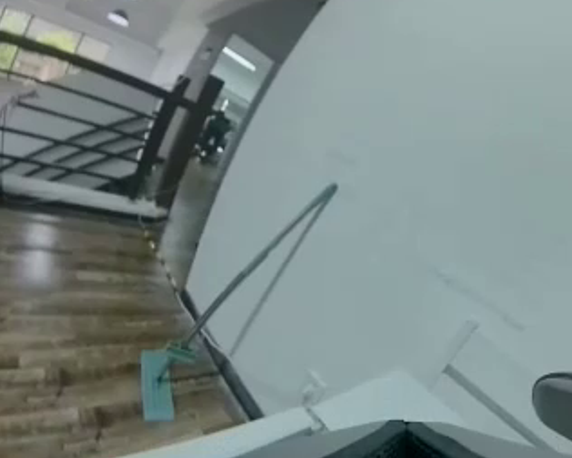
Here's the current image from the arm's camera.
<question>Tell me how far into the scene the surface at (437,301) sits, measured from the camera. (in m) No need to be exact. Number only.</question>
<answer>0.52</answer>
<question>Which one is closer up, the surface at (505,270) or the surface at (151,247)?</question>
<answer>surface at (505,270)</answer>
<question>Verify: the surface at (513,366) has smaller depth from the camera than the surface at (393,344). True or false?</question>
<answer>True</answer>
<question>Give me the depth of the surface at (406,234). (in m) No need to be exact. Number only.</question>
<answer>0.62</answer>
<question>please estimate depth for the surface at (196,232)
(in m) No need to be exact. Number only.</question>
<answer>2.54</answer>
<question>The surface at (513,366) to the surface at (505,270), how far, in m? No need to be exact. Number only.</question>
<answer>0.20</answer>
<question>Find the distance between the surface at (437,301) and the surface at (196,232). (in m) No need to be exact. Number only.</question>
<answer>2.30</answer>
